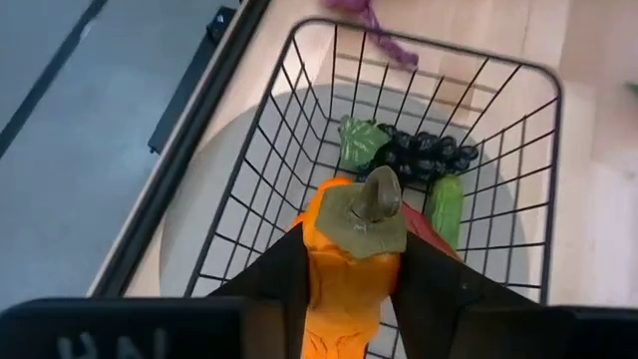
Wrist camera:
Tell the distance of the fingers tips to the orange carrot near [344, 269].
2.6 cm
